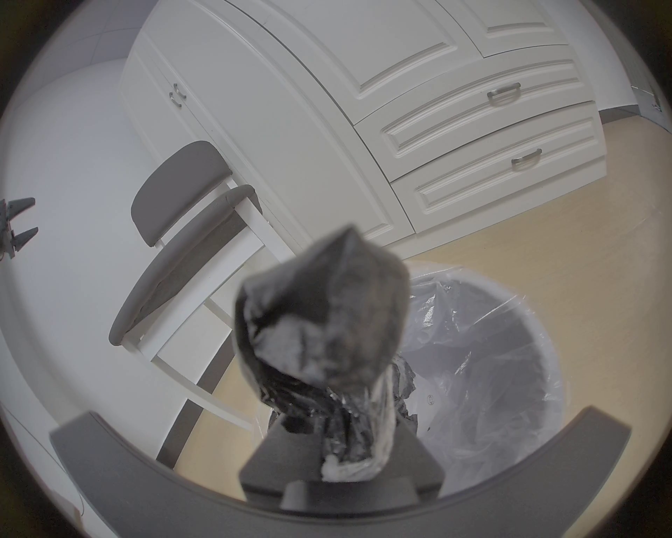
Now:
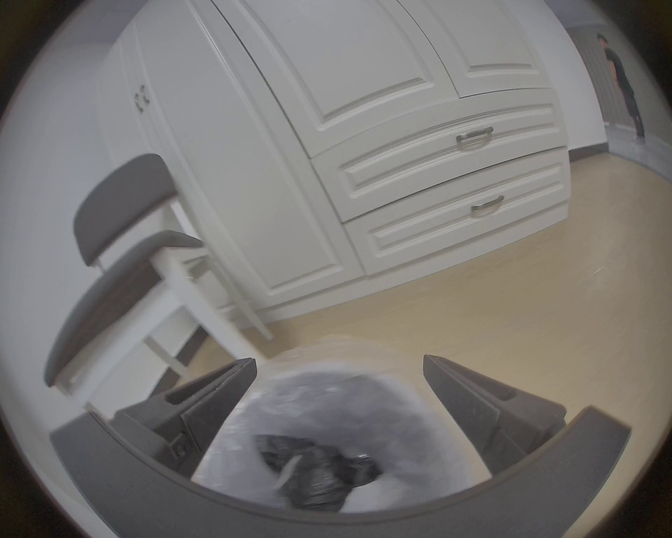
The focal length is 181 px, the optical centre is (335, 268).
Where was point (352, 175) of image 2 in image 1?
[394, 137]
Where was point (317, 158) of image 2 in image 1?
[361, 125]
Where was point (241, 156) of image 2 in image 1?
[288, 131]
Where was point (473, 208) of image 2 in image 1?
[513, 162]
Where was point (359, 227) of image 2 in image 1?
[405, 185]
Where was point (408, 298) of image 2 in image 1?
[457, 253]
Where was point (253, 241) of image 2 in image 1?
[306, 209]
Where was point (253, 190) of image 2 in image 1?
[304, 161]
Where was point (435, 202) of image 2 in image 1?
[475, 156]
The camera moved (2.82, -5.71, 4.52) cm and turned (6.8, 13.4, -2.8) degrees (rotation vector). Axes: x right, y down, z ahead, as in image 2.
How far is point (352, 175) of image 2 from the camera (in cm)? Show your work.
Match in image 1: (394, 137)
Lens distortion: too large to triangulate
Depth by eye ≈ 40.8 cm
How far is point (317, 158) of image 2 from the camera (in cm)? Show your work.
Match in image 1: (361, 125)
Lens distortion: too large to triangulate
Depth by eye ≈ 39.4 cm
